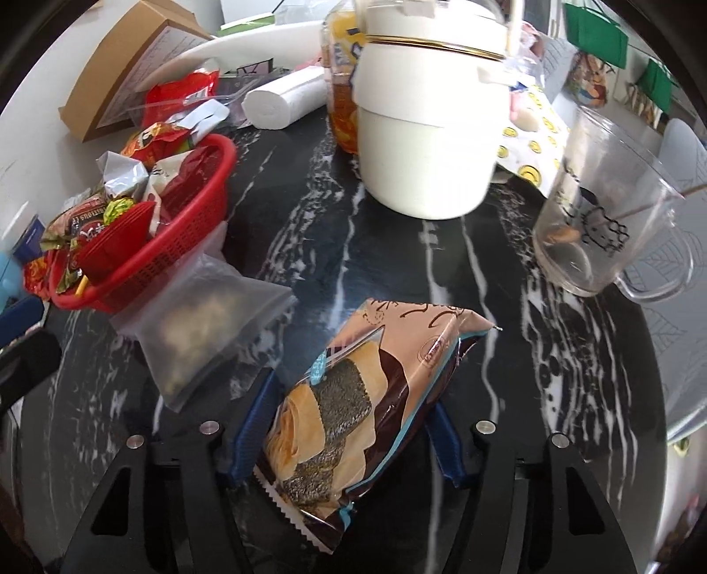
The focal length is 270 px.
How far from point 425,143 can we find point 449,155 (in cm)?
1.5

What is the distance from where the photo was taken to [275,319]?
0.480 feet

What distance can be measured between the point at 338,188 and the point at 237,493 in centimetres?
21.6

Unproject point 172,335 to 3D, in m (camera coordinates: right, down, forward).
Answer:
(-0.082, 0.016, 0.107)

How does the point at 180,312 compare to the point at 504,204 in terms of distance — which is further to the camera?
the point at 504,204

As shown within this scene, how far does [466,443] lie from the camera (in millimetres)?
68

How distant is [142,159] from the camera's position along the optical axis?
0.432 feet

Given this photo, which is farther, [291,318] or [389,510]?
[291,318]

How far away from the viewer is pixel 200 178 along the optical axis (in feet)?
0.46

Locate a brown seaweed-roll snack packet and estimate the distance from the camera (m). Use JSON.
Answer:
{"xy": [367, 398], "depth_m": 0.086}

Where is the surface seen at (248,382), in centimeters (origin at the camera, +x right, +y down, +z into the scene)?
(-5.0, 4.1, 12.8)

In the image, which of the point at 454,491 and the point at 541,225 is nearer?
the point at 454,491

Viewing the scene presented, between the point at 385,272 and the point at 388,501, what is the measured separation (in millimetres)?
123

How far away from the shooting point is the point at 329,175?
0.711ft

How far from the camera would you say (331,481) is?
0.07m

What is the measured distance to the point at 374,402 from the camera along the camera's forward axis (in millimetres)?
83

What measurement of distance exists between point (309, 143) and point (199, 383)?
0.25 metres

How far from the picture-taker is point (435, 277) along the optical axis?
155 mm
